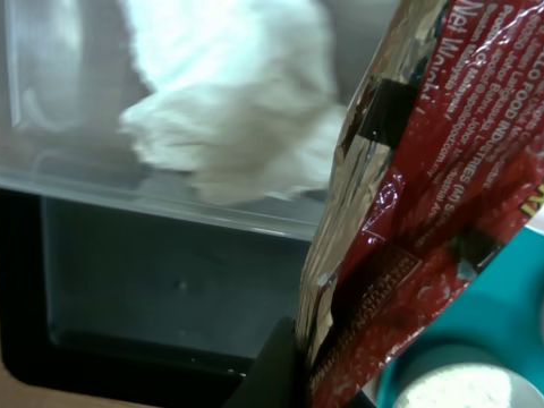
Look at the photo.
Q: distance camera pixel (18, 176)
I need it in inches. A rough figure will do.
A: 12 in, roughly.
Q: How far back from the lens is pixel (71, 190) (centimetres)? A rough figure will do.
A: Maybe 32 cm.
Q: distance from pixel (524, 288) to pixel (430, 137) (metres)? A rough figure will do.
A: approx 0.29 m
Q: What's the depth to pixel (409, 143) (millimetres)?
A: Approximately 65 mm.
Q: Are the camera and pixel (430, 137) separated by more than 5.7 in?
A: No.
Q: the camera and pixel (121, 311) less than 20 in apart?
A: Yes.
